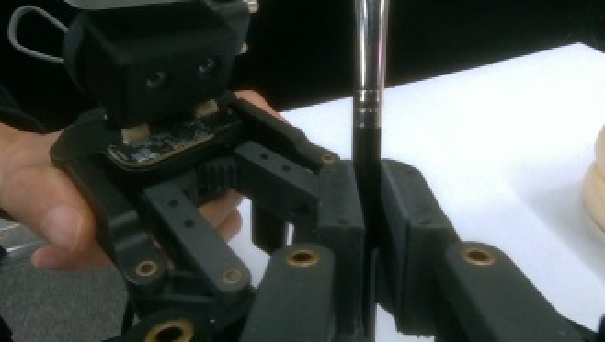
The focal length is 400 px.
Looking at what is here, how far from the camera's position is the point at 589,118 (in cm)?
35.4

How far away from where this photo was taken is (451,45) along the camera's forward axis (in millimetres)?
975

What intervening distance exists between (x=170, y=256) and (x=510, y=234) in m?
0.232

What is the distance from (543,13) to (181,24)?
3.797 feet

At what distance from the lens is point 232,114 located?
0.168 m

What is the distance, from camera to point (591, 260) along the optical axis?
9.41 inches

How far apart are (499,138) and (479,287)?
334mm

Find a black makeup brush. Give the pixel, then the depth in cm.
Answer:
(366, 83), 8.3 cm

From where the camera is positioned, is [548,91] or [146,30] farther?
[548,91]

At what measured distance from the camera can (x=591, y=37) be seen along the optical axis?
109.0cm

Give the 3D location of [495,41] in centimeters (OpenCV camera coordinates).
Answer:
(50.8, -34.1, 101.0)

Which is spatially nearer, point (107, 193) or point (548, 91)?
point (107, 193)

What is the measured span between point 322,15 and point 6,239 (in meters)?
1.158

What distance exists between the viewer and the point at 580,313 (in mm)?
215

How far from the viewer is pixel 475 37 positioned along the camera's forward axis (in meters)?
0.986

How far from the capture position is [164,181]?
14.5 centimetres

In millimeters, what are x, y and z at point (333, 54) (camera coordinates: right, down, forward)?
(71, -262, 890)

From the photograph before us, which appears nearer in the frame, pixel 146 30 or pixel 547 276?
pixel 146 30
